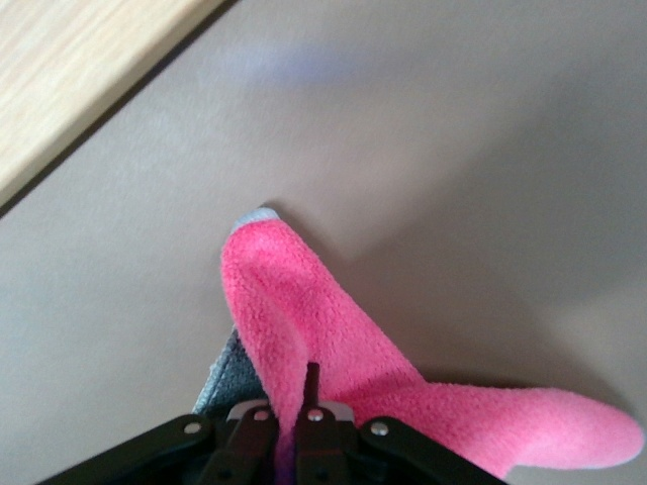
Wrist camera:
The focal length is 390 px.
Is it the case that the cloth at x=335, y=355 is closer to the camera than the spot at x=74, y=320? Yes.
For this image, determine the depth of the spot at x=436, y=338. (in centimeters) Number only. 18.2
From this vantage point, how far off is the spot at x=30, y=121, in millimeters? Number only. 141
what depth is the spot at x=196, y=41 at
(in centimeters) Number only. 13.9
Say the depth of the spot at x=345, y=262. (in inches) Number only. 6.7
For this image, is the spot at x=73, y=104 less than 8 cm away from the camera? No.
